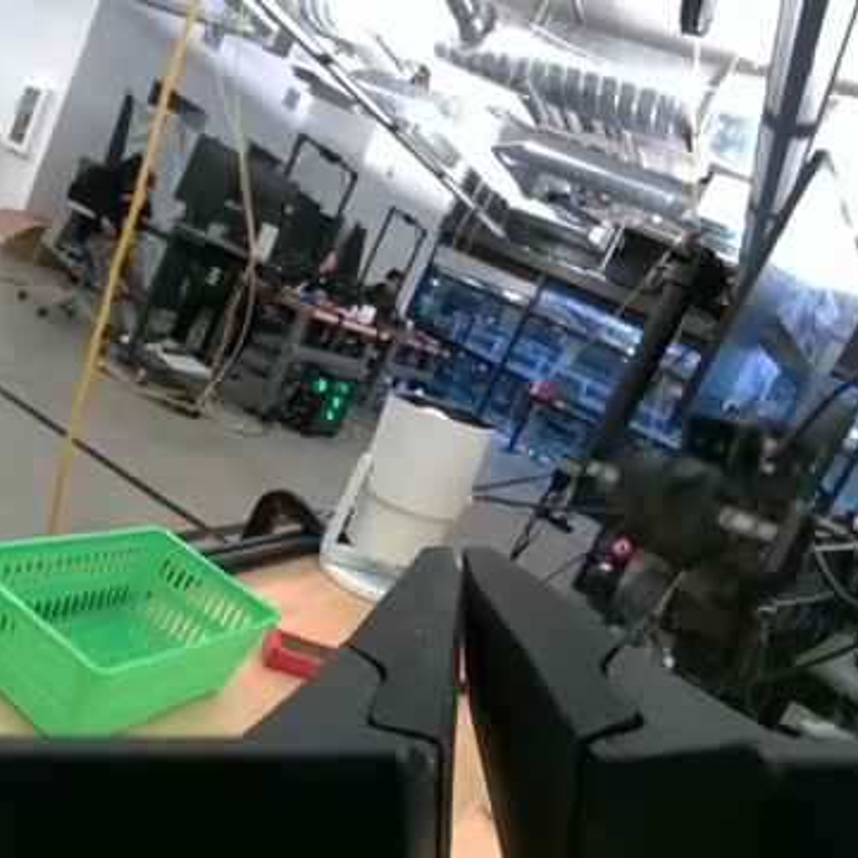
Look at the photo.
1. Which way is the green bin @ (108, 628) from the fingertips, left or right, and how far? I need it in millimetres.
178mm left, approximately.
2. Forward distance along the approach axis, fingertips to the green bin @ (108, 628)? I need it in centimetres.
Something like 30.5cm.
